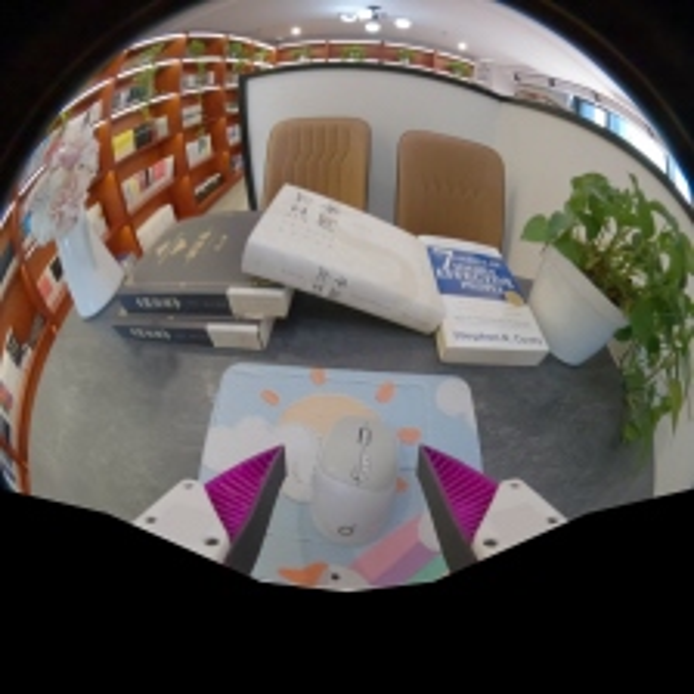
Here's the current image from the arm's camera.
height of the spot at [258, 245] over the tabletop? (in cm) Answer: 10.6 centimeters
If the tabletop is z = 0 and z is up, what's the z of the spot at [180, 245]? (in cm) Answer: 7.0 centimeters
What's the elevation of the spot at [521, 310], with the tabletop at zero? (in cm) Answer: 3.0 centimeters
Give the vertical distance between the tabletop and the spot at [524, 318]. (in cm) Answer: 3.0 centimeters
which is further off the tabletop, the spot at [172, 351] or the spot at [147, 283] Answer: The spot at [147, 283]
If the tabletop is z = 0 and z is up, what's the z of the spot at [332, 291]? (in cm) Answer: 5.8 centimeters
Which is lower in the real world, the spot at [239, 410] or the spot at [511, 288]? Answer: The spot at [239, 410]
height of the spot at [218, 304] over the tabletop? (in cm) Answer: 4.7 centimeters
